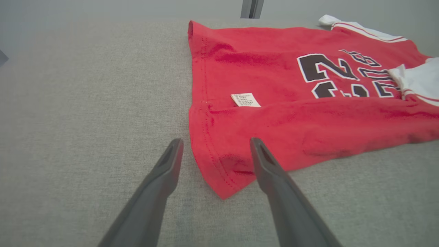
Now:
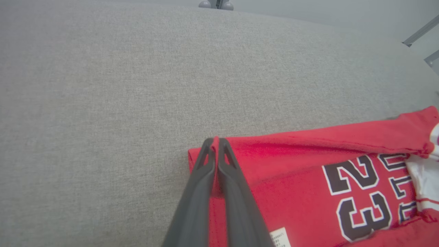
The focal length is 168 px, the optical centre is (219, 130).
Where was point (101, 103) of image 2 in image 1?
[145, 74]
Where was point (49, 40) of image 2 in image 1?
[114, 38]
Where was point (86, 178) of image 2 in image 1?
[126, 120]
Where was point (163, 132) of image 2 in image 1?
[188, 94]
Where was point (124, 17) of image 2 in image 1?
[169, 24]
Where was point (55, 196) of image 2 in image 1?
[102, 130]
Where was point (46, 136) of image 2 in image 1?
[103, 92]
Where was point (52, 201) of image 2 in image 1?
[100, 132]
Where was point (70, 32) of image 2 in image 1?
[130, 33]
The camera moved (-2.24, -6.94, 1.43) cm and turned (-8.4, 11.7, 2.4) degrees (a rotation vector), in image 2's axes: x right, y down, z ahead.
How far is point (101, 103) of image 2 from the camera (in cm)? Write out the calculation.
In image 1: (145, 74)
Lens distortion: small
Without the rotation = (145, 74) rotated by (8.4, -11.7, -2.4) degrees = (89, 40)
Parallax in y = 40 - 103 = -63 px
Pixels from centre = 40 - 130 = -90 px
Depth = (focal length * move down - pixels from centre * move ahead) / parallax = (168 * (-6.94) - (-90) * 1.43) / (-63) = (-1165.92 - (-128.7)) / (-63) = -1037.22 / (-63) = 16.5 cm
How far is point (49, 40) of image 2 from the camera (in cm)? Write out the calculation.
In image 1: (114, 38)
Lens distortion: too large to triangulate
Depth by eye ≈ 18.8 cm
